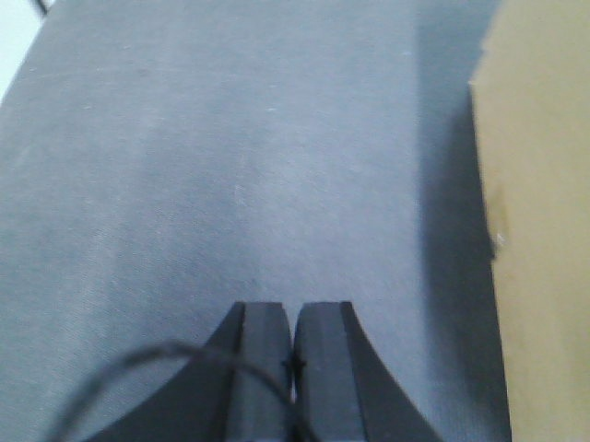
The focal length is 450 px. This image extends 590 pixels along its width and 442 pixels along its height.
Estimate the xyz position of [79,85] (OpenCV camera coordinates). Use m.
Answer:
(-0.200, -0.113, 0.448)

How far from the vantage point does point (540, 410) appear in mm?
251

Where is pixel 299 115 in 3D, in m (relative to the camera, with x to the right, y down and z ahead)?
(0.014, -0.079, 0.422)

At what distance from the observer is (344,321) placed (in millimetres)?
99

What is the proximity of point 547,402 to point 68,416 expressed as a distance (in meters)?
0.29

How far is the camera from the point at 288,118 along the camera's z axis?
421 millimetres

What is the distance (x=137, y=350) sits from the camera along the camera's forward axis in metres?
0.32

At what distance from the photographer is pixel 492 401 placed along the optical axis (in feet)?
0.99

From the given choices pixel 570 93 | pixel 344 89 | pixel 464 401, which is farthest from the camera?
pixel 344 89

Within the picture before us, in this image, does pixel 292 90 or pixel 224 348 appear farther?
pixel 292 90

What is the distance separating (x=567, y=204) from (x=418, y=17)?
0.31 m

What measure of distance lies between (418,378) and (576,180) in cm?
16.4

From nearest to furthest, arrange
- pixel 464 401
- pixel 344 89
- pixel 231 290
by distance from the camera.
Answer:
pixel 464 401 → pixel 231 290 → pixel 344 89

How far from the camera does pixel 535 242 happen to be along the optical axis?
270 millimetres

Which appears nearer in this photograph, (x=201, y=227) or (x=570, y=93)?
(x=570, y=93)

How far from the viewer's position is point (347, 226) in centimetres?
36.6

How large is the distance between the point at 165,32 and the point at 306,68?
0.16m

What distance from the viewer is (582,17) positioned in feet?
0.75

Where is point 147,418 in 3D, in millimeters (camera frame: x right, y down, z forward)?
(-21, 33, 70)

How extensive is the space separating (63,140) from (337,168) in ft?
0.82

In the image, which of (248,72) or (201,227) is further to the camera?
(248,72)

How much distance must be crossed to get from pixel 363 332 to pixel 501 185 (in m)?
0.28

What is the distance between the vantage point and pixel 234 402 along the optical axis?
0.08 m
